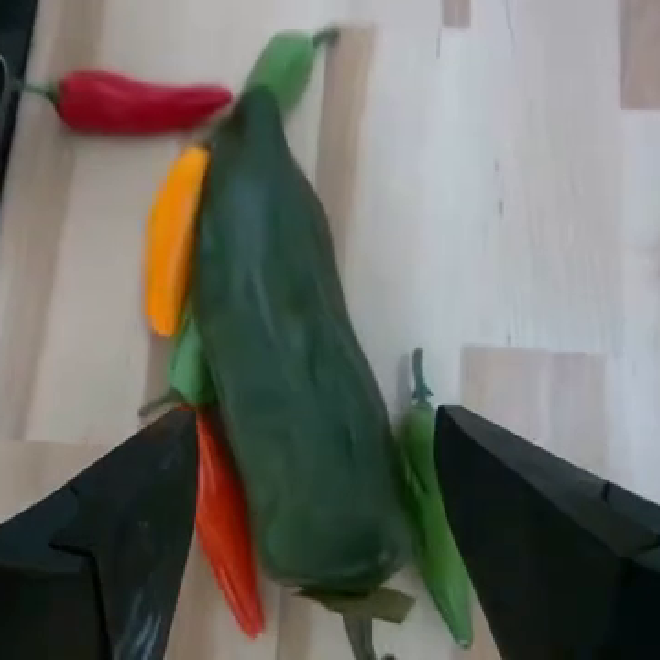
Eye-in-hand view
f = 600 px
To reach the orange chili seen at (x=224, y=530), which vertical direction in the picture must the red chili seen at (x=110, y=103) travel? Down.
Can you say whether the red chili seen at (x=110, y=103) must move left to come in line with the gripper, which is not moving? No.
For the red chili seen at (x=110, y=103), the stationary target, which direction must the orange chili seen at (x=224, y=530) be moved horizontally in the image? Left.
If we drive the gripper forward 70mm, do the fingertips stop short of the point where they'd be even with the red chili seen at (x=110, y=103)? Yes.
